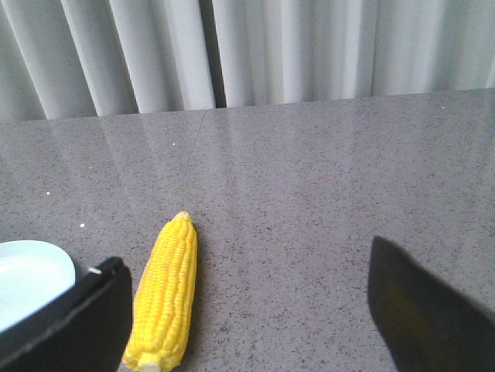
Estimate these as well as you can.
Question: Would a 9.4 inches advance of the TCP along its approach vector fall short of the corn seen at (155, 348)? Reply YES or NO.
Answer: NO.

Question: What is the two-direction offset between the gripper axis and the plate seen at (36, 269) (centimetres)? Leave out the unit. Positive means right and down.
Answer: (-22.9, 16.7)

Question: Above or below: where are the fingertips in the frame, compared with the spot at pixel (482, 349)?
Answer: Above.

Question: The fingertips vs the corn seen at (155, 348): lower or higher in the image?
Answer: Higher.

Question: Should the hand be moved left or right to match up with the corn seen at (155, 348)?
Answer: left

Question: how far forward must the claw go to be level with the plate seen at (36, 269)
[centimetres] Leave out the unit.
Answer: 25.3

